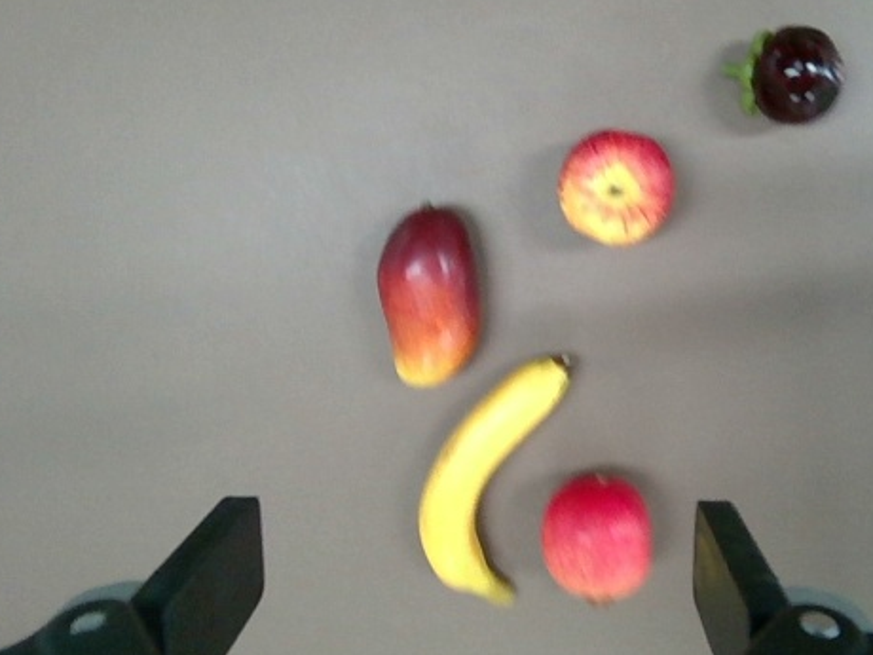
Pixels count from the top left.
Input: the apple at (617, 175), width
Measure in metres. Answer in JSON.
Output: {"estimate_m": 0.073}
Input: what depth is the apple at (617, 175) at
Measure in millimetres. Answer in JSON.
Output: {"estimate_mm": 454}
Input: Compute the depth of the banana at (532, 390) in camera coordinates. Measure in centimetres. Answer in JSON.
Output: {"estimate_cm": 50.2}
